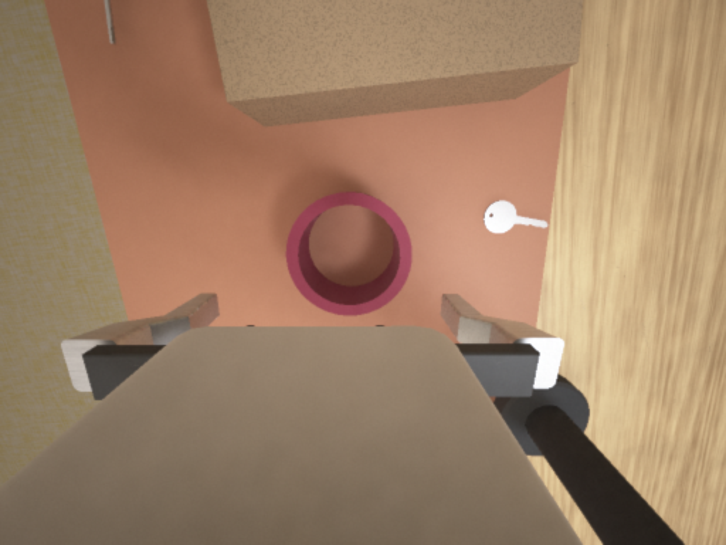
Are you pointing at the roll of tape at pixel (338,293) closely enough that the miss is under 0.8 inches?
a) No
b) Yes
a
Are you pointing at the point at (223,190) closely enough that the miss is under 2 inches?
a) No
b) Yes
a
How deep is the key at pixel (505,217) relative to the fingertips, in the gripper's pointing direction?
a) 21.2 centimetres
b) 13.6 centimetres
b
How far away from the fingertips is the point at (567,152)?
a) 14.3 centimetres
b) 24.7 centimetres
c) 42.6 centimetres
b
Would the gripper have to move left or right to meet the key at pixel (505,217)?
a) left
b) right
b
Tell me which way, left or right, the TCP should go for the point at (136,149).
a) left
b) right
a
